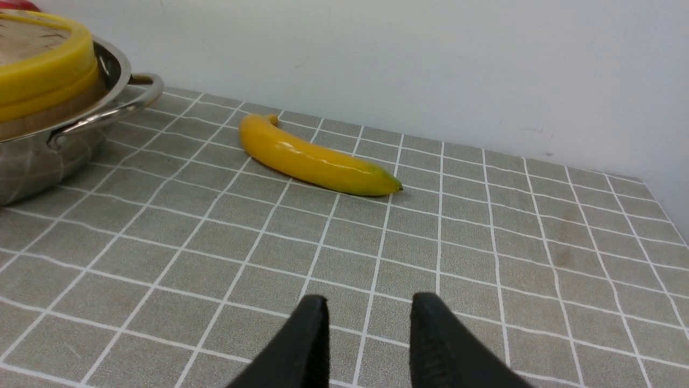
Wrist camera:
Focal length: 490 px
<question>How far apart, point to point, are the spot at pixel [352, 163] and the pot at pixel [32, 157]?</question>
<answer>255 mm</answer>
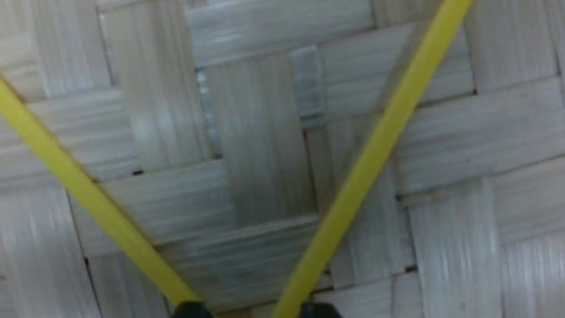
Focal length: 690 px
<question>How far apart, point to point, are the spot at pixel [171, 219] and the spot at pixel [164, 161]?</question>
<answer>11 mm</answer>
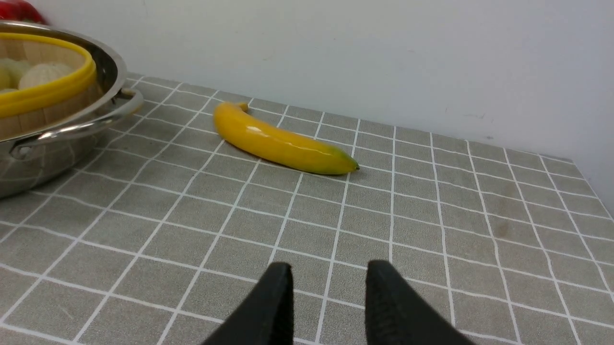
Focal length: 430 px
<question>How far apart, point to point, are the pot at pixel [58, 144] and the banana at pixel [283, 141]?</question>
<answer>205 mm</answer>
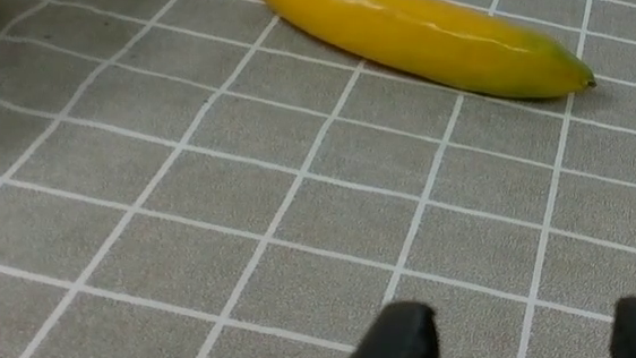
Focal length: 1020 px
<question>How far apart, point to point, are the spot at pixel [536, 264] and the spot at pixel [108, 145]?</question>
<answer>177 mm</answer>
